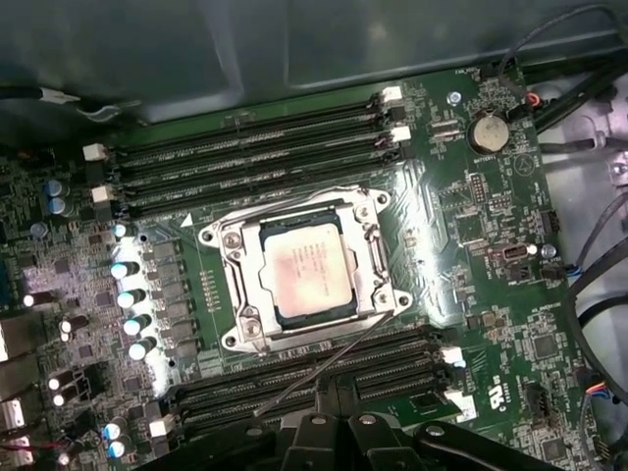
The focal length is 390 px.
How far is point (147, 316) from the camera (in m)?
0.20
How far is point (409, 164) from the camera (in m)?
0.21
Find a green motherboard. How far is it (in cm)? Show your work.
Position in the image: (433, 151)
Edge pixels: (38, 352), (561, 261)
Span in pixels = √((561 − 38)² + (352 − 261)²) = 531 px
Real span ≈ 28.7 cm
Distance = focal length × real span ÷ span in pixels = 390 × 28.7 ÷ 531 = 21.1 cm
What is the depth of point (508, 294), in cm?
21.8
